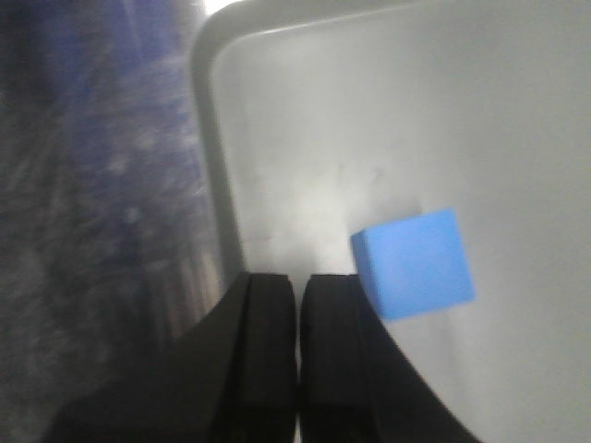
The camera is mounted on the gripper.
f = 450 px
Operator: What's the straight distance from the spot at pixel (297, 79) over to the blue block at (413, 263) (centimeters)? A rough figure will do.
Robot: 10
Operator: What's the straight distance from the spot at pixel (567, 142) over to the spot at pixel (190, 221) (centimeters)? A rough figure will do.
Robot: 18
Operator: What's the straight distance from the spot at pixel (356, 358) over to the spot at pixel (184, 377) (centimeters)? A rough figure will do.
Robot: 3
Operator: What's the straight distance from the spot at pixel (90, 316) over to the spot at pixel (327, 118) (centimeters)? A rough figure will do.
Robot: 14
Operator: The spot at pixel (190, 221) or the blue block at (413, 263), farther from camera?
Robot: spot at pixel (190, 221)
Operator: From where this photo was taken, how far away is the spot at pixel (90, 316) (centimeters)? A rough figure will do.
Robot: 20
